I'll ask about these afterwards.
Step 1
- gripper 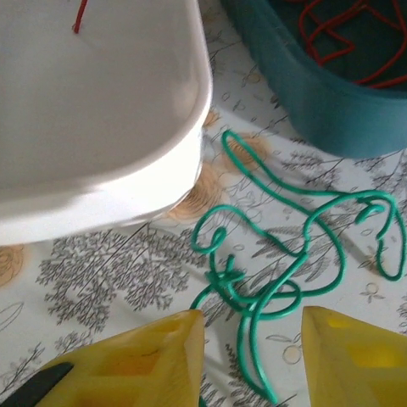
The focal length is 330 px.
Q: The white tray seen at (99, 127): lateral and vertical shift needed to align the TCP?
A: left: 96 mm, then up: 24 mm
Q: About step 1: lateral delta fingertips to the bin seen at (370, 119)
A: right: 55 mm
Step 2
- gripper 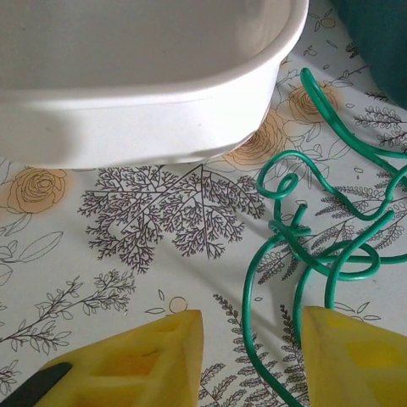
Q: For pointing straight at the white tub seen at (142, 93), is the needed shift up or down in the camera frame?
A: up
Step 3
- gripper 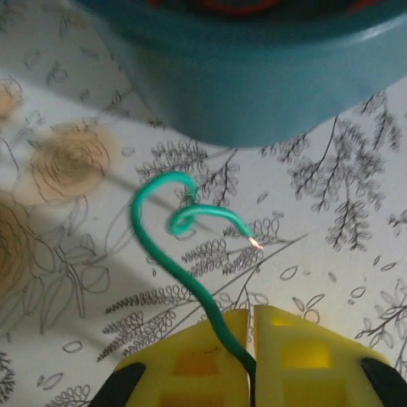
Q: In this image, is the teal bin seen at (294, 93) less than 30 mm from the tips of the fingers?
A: no
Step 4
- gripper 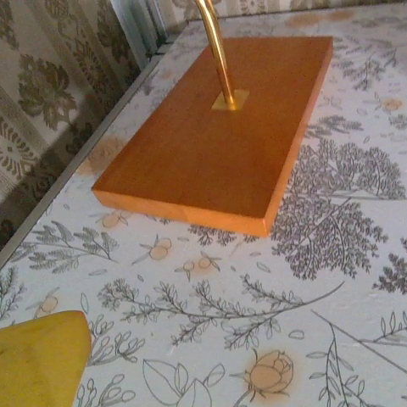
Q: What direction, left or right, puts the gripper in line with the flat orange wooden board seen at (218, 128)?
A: left
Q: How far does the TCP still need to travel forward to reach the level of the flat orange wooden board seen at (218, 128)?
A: around 163 mm
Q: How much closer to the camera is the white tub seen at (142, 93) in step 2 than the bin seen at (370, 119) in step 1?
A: 52 mm
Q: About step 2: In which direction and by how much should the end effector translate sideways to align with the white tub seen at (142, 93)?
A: left: 33 mm
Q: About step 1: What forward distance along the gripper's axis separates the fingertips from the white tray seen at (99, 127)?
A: around 139 mm
